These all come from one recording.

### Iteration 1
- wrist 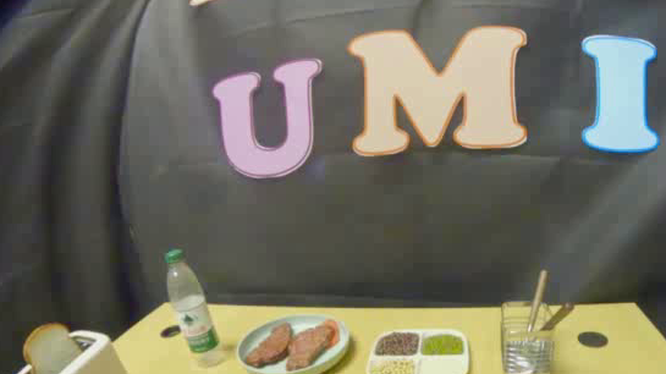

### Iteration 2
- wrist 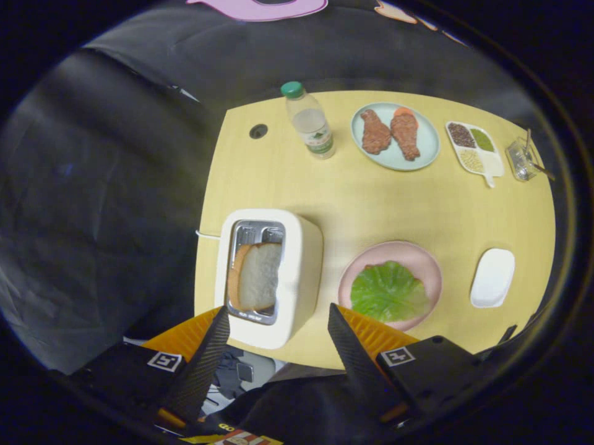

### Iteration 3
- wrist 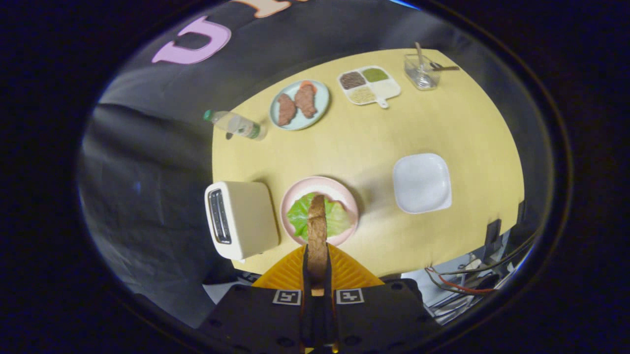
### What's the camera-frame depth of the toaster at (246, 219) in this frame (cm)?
35.2cm

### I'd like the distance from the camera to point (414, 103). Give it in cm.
33.7cm

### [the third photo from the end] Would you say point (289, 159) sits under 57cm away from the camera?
No

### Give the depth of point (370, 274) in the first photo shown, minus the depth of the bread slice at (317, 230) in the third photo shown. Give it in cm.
76.8cm

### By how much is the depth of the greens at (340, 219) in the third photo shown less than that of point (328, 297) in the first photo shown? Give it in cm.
55.5cm

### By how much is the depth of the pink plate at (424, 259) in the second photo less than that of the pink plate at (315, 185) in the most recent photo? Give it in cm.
9.7cm

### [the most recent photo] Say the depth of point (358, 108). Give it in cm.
39.9cm

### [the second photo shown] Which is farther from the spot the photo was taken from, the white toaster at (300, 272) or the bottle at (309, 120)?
The bottle

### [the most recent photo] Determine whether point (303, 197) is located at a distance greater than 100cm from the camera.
No

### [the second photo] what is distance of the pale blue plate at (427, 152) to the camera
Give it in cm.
35.3cm

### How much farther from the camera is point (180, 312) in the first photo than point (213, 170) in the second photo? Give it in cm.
10.7cm

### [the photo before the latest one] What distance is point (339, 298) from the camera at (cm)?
35.1cm

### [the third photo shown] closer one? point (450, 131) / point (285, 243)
Point (450, 131)

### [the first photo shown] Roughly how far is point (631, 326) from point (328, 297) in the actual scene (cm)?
68.8cm

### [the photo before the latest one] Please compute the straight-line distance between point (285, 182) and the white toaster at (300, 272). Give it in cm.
28.1cm

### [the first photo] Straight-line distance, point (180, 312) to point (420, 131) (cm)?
59.5cm

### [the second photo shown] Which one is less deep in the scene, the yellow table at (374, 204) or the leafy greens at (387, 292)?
The leafy greens

